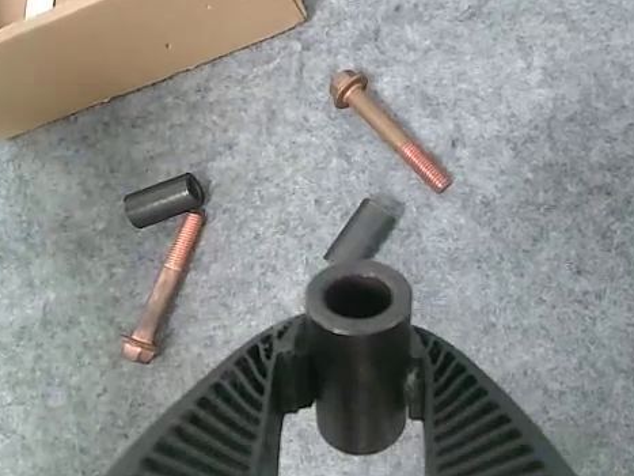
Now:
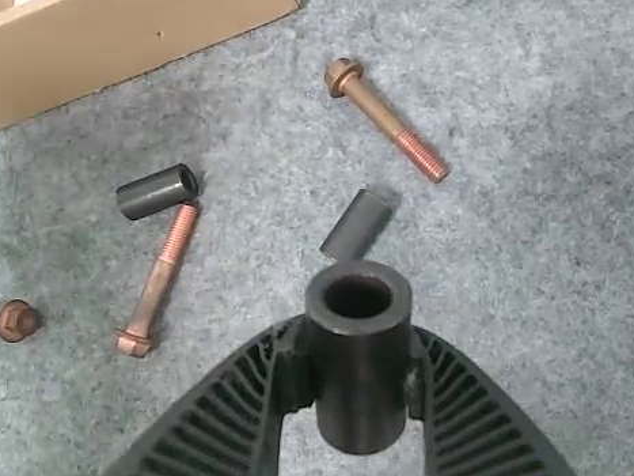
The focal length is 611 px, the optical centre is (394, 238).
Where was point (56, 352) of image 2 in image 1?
[62, 358]
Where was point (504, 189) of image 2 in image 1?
[505, 199]
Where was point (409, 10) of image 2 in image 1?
[412, 23]
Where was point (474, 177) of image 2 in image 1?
[476, 187]
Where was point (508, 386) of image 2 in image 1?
[509, 393]
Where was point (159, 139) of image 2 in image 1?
[166, 148]
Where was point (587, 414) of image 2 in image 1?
[587, 422]
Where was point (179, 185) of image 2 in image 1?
[186, 194]
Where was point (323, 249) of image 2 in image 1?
[327, 257]
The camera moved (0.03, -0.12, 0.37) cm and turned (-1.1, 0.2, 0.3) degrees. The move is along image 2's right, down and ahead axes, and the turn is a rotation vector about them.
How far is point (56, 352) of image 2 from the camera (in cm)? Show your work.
Match in image 1: (62, 358)
Lens distortion: small
Without the rotation = (62, 358) rotated by (1.1, -0.2, -0.3) degrees = (61, 348)
Disparity in x = 61 − 56 = 5 px, too small to triangulate
Depth ≈ 30.2 cm
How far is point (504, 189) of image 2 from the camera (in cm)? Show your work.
Match in image 1: (505, 199)
Lens distortion: small
Without the rotation = (505, 199) rotated by (1.1, -0.2, -0.3) degrees = (503, 187)
Disparity in y = 187 − 189 = -2 px, too small to triangulate
Depth ≈ 27.7 cm
